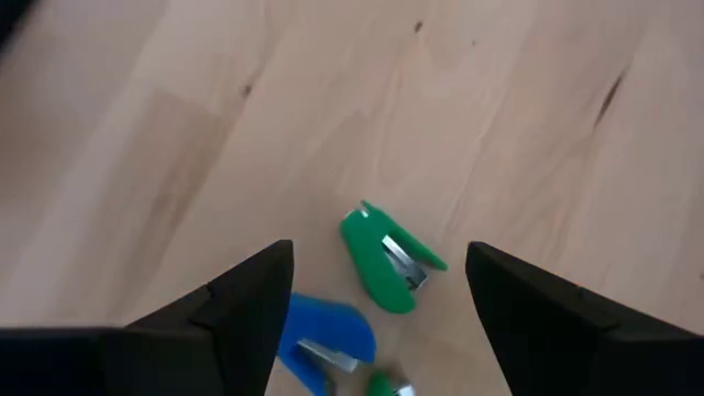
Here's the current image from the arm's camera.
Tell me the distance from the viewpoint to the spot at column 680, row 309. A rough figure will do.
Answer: roughly 147 mm
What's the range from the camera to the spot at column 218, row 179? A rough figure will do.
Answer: roughly 141 mm
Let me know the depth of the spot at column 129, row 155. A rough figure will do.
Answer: roughly 140 mm
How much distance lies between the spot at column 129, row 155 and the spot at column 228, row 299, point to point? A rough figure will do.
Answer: roughly 102 mm
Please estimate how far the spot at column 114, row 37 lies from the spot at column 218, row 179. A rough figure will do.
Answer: roughly 74 mm
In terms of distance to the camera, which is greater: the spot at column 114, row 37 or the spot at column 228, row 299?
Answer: the spot at column 114, row 37
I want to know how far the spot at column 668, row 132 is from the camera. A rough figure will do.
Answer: roughly 156 mm
